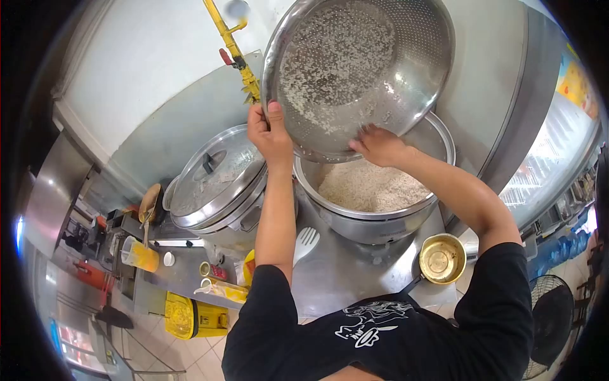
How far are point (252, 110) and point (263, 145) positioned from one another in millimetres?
62

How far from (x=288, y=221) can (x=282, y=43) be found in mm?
314

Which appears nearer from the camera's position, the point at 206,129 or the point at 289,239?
the point at 289,239

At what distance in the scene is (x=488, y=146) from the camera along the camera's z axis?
0.354 m

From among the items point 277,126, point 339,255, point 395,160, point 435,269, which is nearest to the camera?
point 277,126

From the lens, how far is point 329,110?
1.672 feet

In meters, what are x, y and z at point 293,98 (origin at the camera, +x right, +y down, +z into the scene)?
(-0.051, -0.240, 0.424)

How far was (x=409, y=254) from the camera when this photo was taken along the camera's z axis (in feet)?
2.286

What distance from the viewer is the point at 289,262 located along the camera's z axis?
0.417 metres

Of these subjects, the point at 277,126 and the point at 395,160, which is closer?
the point at 277,126

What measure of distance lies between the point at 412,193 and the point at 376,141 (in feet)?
0.819

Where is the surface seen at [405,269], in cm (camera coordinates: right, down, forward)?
(35.9, 28.0, 67.1)

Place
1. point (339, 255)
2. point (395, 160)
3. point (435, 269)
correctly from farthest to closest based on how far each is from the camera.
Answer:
1. point (339, 255)
2. point (435, 269)
3. point (395, 160)

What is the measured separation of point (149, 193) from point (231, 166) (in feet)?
3.982

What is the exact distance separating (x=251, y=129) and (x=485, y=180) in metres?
0.605

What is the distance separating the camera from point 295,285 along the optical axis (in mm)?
733

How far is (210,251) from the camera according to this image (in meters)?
0.862

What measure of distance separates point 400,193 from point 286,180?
381mm

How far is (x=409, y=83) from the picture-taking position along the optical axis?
1.450 feet

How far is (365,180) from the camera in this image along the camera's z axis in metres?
0.574

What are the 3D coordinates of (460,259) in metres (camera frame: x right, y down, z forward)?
(0.565, 0.238, 0.574)

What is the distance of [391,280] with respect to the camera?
0.659m
